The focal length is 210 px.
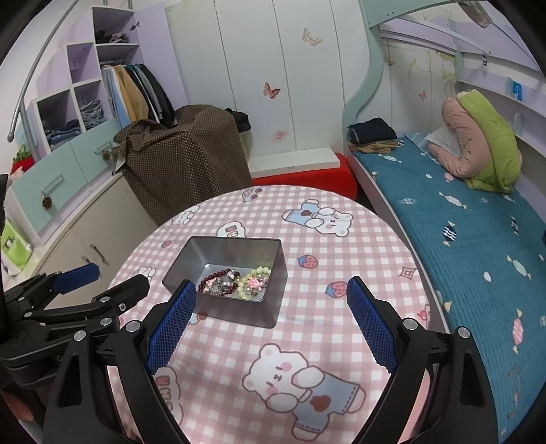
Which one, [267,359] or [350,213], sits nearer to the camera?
[267,359]

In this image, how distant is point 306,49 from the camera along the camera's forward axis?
1.092 m

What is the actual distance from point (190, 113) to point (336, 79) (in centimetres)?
103.9

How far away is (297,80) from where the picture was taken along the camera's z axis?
125.1 cm

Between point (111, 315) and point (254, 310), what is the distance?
157mm

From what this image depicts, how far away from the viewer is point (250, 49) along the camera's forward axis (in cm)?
110.1

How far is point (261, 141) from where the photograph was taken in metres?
1.559

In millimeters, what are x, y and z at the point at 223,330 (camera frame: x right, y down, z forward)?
(-66, 144, 249)

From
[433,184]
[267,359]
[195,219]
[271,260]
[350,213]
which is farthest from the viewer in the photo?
[433,184]

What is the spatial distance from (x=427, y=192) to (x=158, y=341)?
1.151 m

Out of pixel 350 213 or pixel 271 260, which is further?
pixel 350 213

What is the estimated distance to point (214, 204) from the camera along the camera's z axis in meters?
0.508

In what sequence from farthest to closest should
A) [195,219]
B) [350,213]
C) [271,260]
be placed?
[195,219] → [350,213] → [271,260]

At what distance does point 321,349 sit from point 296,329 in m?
0.041

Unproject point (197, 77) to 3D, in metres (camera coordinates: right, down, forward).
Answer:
(-0.546, -1.064, 1.219)

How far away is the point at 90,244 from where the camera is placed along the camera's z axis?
2.076 ft

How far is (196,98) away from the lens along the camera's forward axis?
4.343 feet

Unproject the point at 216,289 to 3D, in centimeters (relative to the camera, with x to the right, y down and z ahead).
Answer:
(-8.4, 10.0, 29.5)

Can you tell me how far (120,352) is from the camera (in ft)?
0.159

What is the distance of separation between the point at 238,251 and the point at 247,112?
1.408 meters

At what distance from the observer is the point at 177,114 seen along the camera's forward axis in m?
1.279

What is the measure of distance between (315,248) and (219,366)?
9.06 inches

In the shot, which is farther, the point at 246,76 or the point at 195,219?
the point at 246,76
